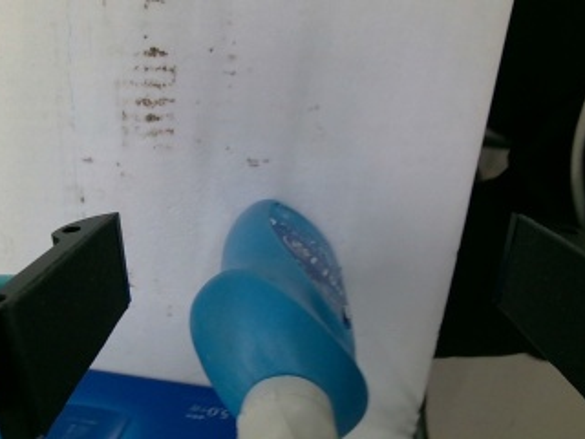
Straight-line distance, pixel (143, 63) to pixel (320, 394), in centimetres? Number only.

25.5

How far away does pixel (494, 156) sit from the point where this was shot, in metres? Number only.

0.421

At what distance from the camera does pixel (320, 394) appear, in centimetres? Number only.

13.8

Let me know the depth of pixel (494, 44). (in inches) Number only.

10.9

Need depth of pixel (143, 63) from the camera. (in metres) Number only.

0.283

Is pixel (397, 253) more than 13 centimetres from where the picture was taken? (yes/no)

yes

